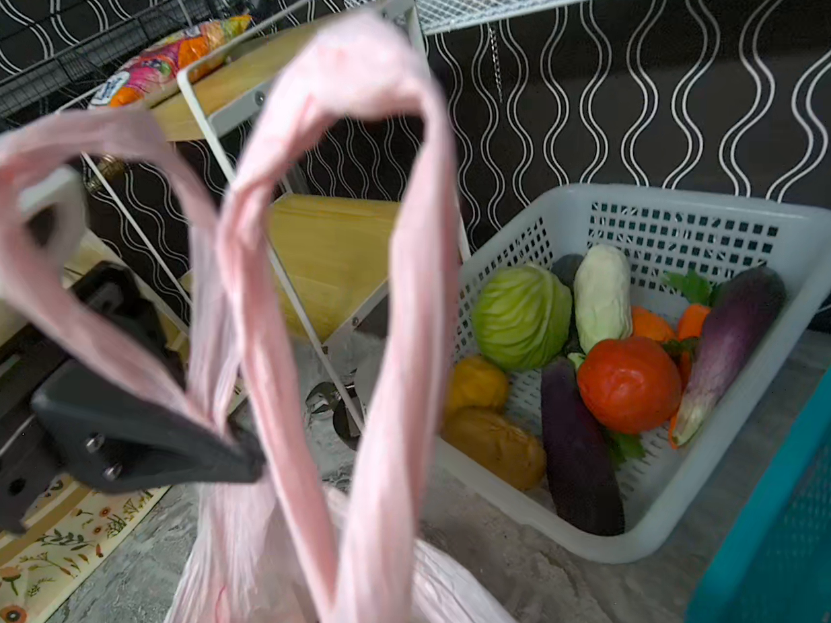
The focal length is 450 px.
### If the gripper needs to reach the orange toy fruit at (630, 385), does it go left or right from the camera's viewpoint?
Right

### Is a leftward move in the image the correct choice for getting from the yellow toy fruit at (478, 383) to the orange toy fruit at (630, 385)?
No

